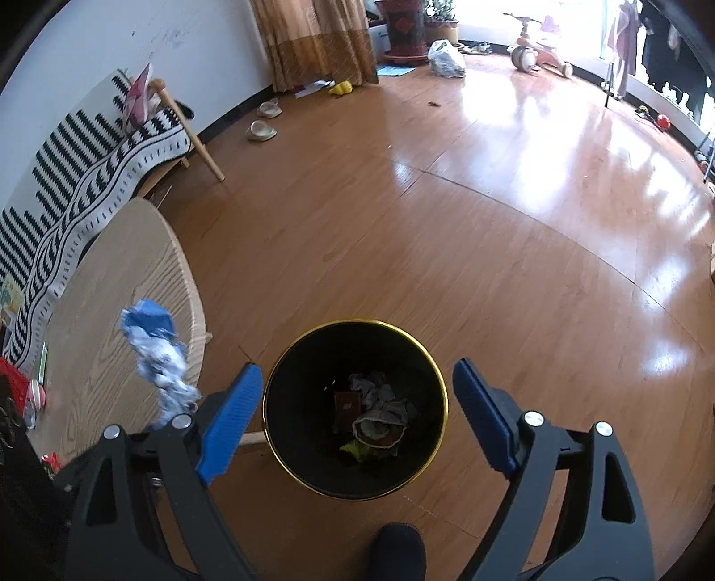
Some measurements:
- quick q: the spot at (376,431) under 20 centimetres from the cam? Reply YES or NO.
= NO
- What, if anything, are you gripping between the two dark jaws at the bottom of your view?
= Nothing, the jaws are open
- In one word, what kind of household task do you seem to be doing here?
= Cleaning
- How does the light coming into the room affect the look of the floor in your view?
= Bright light from the far side makes strong, glossy reflections on the floor.
